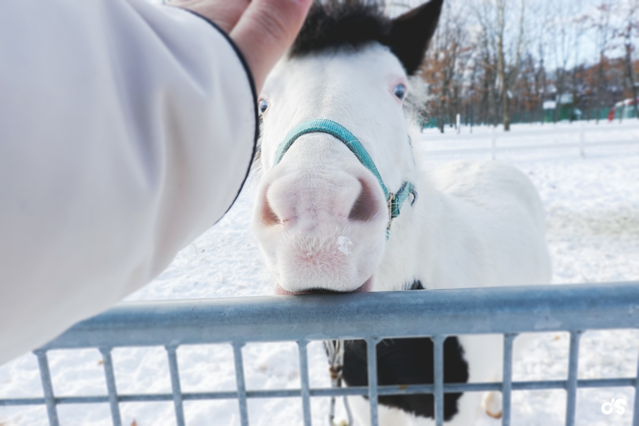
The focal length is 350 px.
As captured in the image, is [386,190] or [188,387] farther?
[188,387]

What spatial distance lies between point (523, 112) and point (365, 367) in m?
44.3

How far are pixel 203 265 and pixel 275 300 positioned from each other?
133 cm

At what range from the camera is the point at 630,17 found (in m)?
28.3

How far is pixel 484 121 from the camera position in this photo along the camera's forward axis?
29062mm

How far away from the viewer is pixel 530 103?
37.8m

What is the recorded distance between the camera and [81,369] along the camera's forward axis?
2.82 meters

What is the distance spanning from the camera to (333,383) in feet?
5.00

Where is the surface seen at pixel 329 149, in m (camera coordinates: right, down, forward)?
(0.03, -0.17, 0.97)

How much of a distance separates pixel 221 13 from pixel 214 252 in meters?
1.15

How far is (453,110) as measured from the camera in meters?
13.9

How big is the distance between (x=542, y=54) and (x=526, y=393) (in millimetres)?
41486

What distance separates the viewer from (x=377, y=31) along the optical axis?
165cm

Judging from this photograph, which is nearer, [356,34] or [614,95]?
[356,34]

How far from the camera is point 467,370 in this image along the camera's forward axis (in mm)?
1684

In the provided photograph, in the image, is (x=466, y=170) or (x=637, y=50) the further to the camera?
(x=637, y=50)

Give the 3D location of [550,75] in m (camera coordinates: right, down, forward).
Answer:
(24.25, -14.39, 37.03)

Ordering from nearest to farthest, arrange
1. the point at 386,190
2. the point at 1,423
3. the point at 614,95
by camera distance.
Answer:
the point at 386,190
the point at 1,423
the point at 614,95

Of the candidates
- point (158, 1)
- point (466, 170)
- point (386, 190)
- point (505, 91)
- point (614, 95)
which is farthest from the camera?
point (614, 95)

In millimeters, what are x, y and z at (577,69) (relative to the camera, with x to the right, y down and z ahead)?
(26757, -14859, 36656)

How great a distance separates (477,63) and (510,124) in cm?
965

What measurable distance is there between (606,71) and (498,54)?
27409 mm

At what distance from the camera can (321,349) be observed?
3.41 meters
